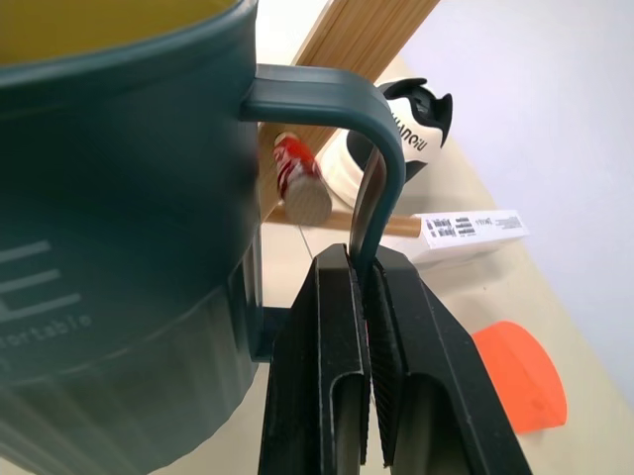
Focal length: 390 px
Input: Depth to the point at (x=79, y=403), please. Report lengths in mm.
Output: 76
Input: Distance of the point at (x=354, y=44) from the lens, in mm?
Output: 112
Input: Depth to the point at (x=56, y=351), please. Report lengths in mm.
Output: 65
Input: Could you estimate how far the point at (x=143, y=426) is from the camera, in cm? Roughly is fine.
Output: 9
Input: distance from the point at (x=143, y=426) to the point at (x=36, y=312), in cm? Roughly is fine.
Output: 4
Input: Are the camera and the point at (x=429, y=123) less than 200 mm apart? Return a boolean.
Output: False
